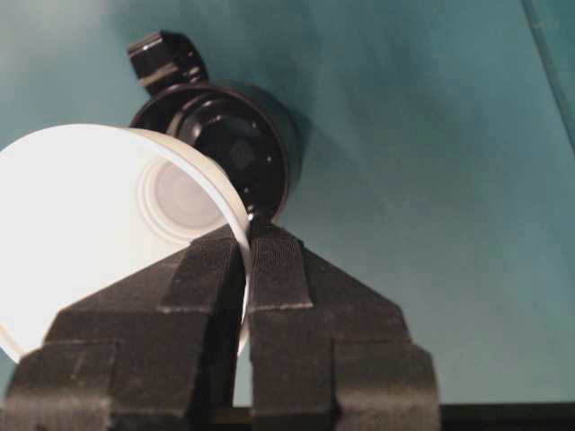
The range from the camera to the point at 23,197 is 0.162 metres.
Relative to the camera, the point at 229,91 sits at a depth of 0.236 metres.
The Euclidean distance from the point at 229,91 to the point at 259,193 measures 0.069 metres.
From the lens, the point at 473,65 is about 0.277 metres away.
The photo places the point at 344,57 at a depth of 0.284 metres.
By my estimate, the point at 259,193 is 0.293 metres from the camera.
